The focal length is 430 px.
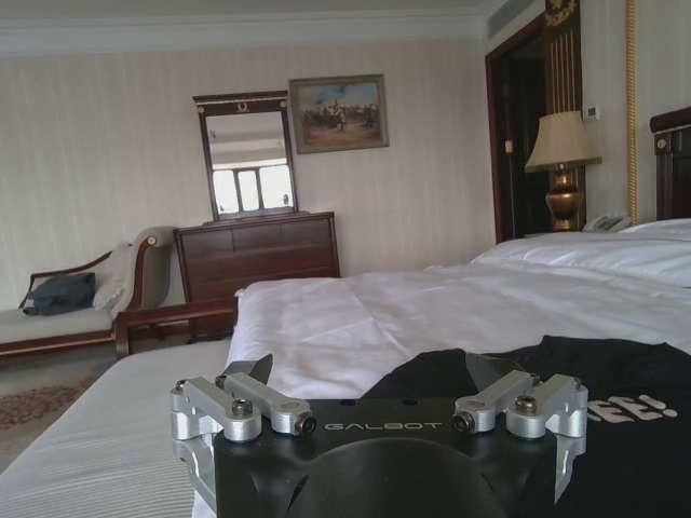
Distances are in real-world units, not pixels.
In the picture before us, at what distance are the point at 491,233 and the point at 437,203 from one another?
0.606 m

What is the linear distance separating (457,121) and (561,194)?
59.31 inches

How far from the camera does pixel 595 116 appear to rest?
8.548 ft

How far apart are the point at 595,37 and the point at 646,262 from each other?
6.654 feet

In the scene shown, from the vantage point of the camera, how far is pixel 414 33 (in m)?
3.647

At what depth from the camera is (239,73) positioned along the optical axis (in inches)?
134.99

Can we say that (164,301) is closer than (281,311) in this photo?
No

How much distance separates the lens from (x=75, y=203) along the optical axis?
3.311 m

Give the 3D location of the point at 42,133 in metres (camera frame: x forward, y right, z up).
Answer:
(3.219, -2.330, 1.010)

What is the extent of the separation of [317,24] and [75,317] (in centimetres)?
289.3

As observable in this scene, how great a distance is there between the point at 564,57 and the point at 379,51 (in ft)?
4.905

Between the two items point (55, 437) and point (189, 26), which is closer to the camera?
point (55, 437)

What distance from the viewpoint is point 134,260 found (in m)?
2.733

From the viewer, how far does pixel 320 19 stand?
349.4 centimetres

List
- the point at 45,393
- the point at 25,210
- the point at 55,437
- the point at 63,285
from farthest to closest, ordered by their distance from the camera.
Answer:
the point at 25,210 > the point at 63,285 > the point at 45,393 > the point at 55,437

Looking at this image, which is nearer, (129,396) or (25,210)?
(129,396)

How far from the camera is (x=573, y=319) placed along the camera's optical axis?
0.858 metres

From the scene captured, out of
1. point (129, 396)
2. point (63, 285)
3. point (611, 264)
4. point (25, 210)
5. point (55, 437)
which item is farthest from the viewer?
point (25, 210)

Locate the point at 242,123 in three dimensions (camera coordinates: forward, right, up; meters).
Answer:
(3.424, -0.851, 1.145)

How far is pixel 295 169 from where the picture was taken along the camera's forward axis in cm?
359.0

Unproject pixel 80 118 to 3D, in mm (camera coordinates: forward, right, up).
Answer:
(3255, -2064, 1138)

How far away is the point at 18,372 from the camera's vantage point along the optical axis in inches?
111.96

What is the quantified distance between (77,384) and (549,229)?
3787 mm
